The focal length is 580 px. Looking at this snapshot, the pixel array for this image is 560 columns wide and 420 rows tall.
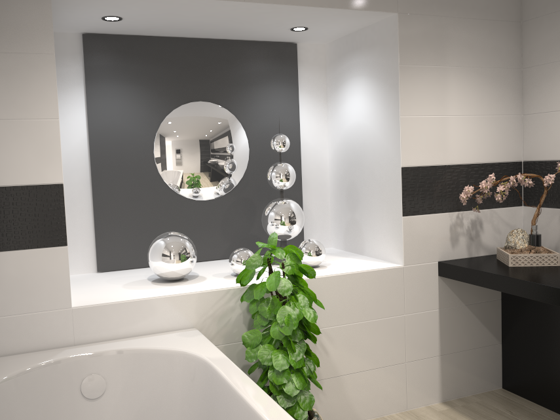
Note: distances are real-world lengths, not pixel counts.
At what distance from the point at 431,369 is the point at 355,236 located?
0.92 m

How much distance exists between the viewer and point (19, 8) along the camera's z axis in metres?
2.43

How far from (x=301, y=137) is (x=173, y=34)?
1.07m

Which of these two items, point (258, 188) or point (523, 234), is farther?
point (258, 188)

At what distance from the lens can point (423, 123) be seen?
3293 millimetres

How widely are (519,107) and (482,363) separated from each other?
1.58 m

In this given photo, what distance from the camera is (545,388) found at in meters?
3.34

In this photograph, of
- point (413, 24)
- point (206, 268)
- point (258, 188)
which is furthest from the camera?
point (258, 188)

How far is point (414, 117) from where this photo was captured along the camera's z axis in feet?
10.7

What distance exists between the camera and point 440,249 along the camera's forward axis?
3.39 meters

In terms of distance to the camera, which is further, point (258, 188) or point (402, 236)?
point (258, 188)

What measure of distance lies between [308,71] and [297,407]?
2230 millimetres

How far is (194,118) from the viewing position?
3566 millimetres

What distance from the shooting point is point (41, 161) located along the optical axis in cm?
250

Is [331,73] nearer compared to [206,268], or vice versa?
[206,268]

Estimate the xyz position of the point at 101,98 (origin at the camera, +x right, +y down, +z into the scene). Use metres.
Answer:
(-1.04, -0.65, 3.37)

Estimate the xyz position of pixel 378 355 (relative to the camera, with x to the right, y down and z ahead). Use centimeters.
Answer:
(55, 81, 326)

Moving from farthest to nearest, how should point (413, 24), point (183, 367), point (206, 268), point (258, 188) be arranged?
1. point (258, 188)
2. point (206, 268)
3. point (413, 24)
4. point (183, 367)

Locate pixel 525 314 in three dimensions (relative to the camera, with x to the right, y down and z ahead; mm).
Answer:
(1439, 610, 3432)

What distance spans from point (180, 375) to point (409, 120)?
6.04 feet

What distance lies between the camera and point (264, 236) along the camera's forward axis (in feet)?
12.6

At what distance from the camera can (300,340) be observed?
8.82 feet

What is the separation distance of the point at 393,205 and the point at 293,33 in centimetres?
123
